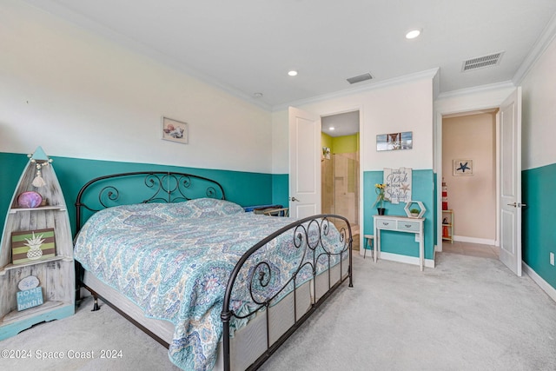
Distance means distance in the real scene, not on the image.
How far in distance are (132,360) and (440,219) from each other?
454cm

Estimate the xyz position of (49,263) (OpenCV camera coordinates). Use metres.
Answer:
(-1.98, 0.68, 1.98)

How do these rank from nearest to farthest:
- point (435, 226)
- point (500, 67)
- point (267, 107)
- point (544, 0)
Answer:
point (544, 0) < point (500, 67) < point (435, 226) < point (267, 107)

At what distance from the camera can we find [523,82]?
306 cm

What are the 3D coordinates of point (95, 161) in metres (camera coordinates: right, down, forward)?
(-1.89, -0.25, 2.36)

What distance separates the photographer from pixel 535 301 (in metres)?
2.18

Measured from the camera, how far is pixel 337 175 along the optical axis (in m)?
6.36

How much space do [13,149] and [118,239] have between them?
125 centimetres

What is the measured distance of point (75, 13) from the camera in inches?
85.5

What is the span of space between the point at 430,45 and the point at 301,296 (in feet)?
9.99

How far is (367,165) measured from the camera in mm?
3713

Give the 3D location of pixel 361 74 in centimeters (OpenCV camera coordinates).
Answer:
(122, -161, 330)

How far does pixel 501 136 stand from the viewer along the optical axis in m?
3.35

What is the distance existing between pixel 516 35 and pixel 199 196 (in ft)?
13.6

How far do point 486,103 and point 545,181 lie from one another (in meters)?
1.76

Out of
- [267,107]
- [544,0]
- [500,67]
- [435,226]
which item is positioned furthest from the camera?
[267,107]

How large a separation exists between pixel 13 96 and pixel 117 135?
784 millimetres

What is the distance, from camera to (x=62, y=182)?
215cm

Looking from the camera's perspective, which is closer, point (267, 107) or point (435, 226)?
point (435, 226)

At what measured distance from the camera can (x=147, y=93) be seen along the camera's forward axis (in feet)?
9.12

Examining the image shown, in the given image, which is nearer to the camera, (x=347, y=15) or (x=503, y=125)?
(x=347, y=15)

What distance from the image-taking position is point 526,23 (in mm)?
2230

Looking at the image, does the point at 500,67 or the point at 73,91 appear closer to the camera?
the point at 73,91
